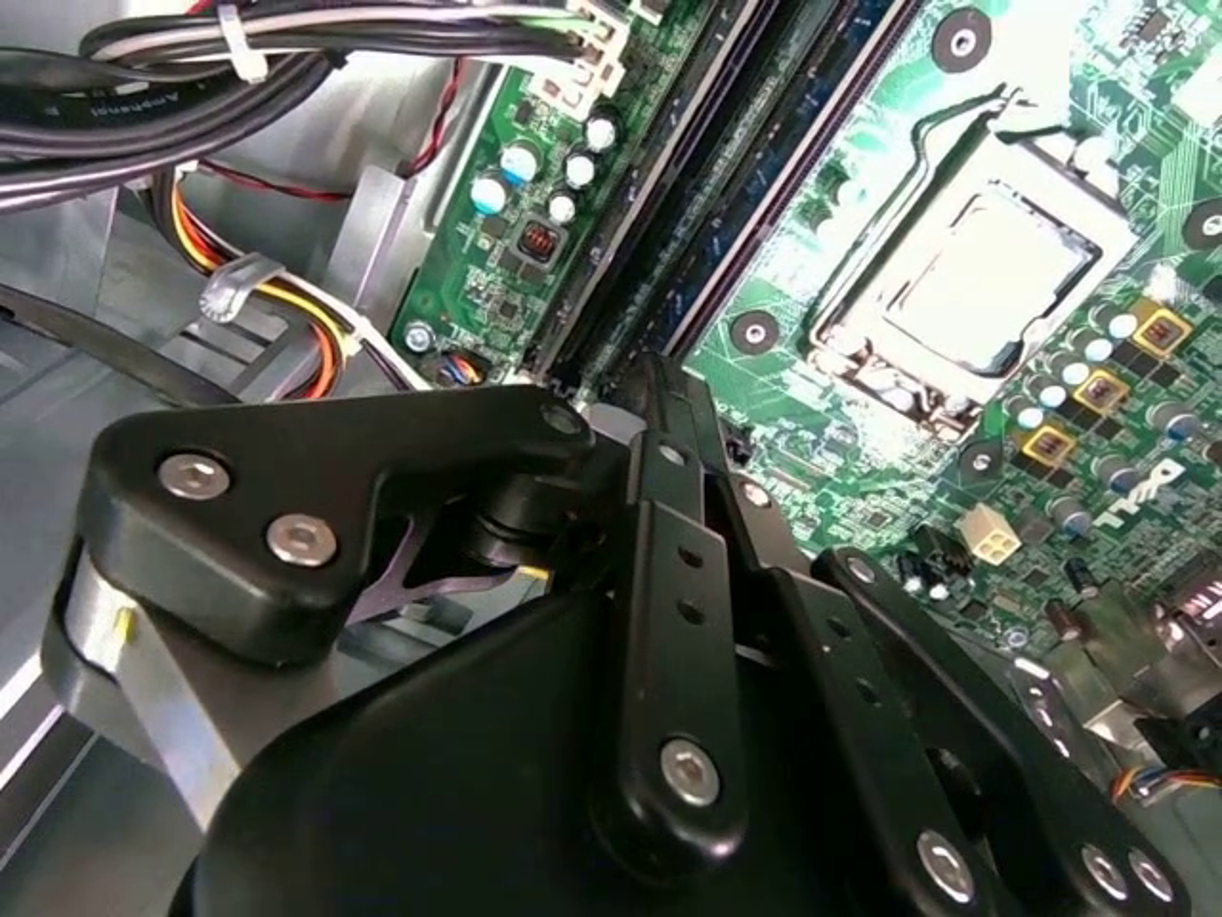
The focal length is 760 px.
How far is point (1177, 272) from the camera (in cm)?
17.8
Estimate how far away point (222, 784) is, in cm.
6.2
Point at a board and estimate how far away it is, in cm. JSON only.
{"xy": [854, 476], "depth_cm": 21.3}
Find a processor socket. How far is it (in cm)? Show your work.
Pixel: (995, 239)
Opposite edges: (894, 408), (1056, 136)
Size in the image = sqrt((1056 - 894)^2 + (408 - 136)^2) = 317 px
Real size: about 7.1 cm
Distance = focal length * real size / size in the image = 760 * 7.1 / 317 = 17.0 cm
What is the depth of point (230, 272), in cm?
16.0
